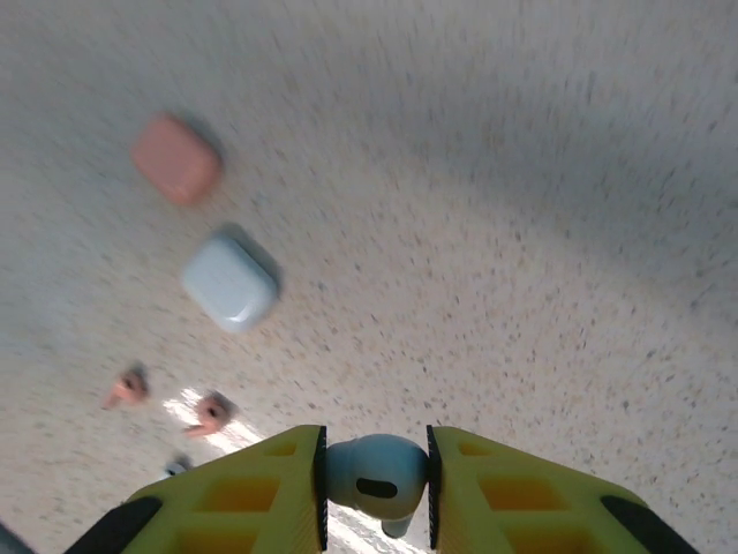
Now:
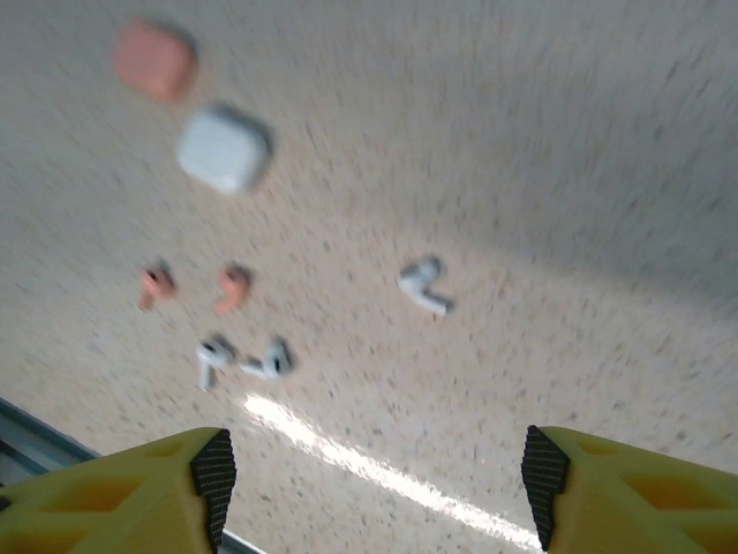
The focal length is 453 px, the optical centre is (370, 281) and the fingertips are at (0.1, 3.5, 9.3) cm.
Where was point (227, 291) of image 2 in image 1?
[203, 417]
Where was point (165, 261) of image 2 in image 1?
[142, 364]
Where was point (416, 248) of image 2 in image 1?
[396, 435]
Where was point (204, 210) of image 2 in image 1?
[196, 329]
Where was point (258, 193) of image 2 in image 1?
[256, 331]
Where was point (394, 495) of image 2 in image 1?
out of view
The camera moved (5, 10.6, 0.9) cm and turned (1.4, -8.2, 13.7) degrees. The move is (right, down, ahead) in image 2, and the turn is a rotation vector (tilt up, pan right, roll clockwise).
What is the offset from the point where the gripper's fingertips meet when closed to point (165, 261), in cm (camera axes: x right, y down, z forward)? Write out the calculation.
In image 1: (142, 364)
Lens distortion: small
With the camera's turn undone = (142, 364) rotated by (-1.4, 8.2, -13.7) degrees = (242, 412)
Parallax in y = 412 − 261 = 151 px
Pixels from centre = 412 − 281 = 131 px
Depth = (focal length × move down − pixels from centre × move ahead) ÷ parallax = (453 × 10.6 − 131 × 0.9) ÷ 151 = (4801.8 − 117.9) ÷ 151 = 4683.9 ÷ 151 = 31.0 cm
Right of the camera = (x − centre x) × depth ÷ focal length = (165 − 370) × 31.0 ÷ 453 = -14.0 cm
Down from the camera = (y − centre y) × depth ÷ focal length = (261 − 281) × 31.0 ÷ 453 = -1.4 cm
Offset = (right, down, depth) − fingertips = (-14.0, -1.4, 31.0) − (0.1, 3.5, 9.3) = (-14.1, -4.9, 21.7) cm
Between the fingers? no
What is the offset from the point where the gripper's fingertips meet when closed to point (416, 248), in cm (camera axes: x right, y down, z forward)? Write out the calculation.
In image 1: (396, 435)
Lens distortion: small
With the camera's turn undone = (396, 435) rotated by (-1.4, 8.2, -13.7) degrees = (501, 433)
Parallax in y = 433 − 248 = 185 px
Pixels from centre = 433 − 281 = 152 px
Depth = (focal length × move down − pixels from centre × move ahead) ÷ parallax = (453 × 10.6 − 152 × 0.9) ÷ 185 = (4801.8 − 136.8) ÷ 185 = 4665 ÷ 185 = 25.2 cm
Right of the camera = (x − centre x) × depth ÷ focal length = (416 − 370) × 25.2 ÷ 453 = 2.6 cm
Down from the camera = (y − centre y) × depth ÷ focal length = (248 − 281) × 25.2 ÷ 453 = -1.8 cm
Offset = (right, down, depth) − fingertips = (2.6, -1.8, 25.2) − (0.1, 3.5, 9.3) = (2.5, -5.3, 15.9) cm
Between the fingers? no
